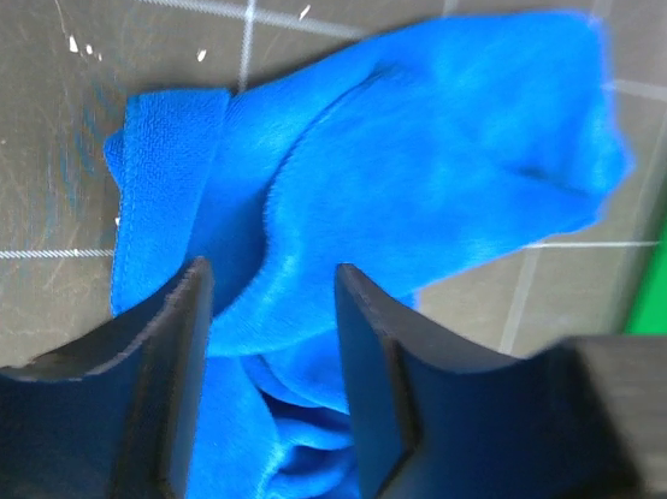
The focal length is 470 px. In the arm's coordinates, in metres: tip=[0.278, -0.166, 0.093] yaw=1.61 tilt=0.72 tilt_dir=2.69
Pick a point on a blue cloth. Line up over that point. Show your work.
Blue cloth: at (446, 143)
Going straight down, the gripper lands at: (217, 219)
Gap right in the picture ≈ 0.124 m
Gap up in the picture ≈ 0.028 m
Picture right, in the arm's axes = (cos(yaw), sin(yaw)) = (cos(1.61), sin(1.61)) = (-0.039, 0.999)
Picture up, in the arm's axes = (-sin(yaw), cos(yaw)) = (-0.999, -0.039)
Move = gap right × picture right + gap up × picture up = 0.124 × (-0.039, 0.999) + 0.028 × (-0.999, -0.039) = (-0.033, 0.123) m
New position = tip + move = (0.278, -0.166) + (-0.033, 0.123) = (0.245, -0.043) m
Length of the move = √((-0.033)² + 0.123²) = 0.127 m
Lined up already (within 0.02 m)? 0.127 ≥ 0.02, so no
